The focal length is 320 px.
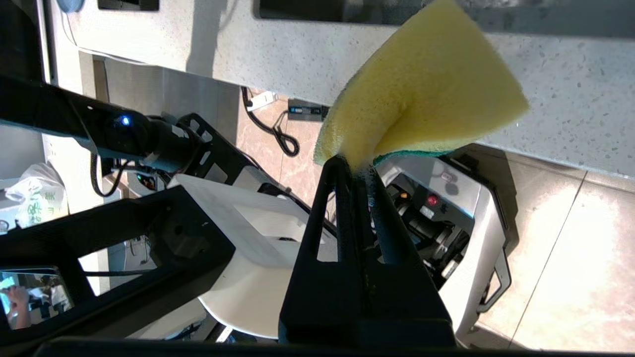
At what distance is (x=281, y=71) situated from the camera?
45.4 cm

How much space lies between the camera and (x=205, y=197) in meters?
0.299

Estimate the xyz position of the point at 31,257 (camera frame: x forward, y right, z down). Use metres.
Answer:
(0.218, -0.197, 0.054)

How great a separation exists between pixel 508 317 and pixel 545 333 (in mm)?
112

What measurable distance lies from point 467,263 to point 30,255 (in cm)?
97.0

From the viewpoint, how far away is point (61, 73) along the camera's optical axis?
3.605ft

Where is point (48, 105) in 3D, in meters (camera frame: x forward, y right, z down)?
(0.412, -0.350, -0.096)

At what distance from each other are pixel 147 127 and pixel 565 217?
3.779 feet

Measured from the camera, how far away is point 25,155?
144.5 cm

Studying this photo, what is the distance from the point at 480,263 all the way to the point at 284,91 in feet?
2.531

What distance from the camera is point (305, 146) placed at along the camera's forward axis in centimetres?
158.3

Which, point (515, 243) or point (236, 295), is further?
point (515, 243)

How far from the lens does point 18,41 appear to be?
1089 mm

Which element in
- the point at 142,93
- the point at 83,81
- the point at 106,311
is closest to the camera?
the point at 106,311

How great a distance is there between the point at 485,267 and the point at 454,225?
0.525ft

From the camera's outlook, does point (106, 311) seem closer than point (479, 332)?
Yes

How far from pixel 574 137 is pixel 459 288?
2.654 ft

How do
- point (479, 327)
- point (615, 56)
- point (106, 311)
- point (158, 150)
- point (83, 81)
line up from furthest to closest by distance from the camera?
point (479, 327)
point (83, 81)
point (158, 150)
point (615, 56)
point (106, 311)

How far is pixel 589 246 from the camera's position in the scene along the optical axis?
3.098 ft

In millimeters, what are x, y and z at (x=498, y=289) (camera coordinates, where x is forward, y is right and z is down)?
(913, 519, 318)

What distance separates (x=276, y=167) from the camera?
1.748 m

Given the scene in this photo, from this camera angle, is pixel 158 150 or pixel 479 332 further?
pixel 479 332

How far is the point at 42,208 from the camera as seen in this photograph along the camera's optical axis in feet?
4.261
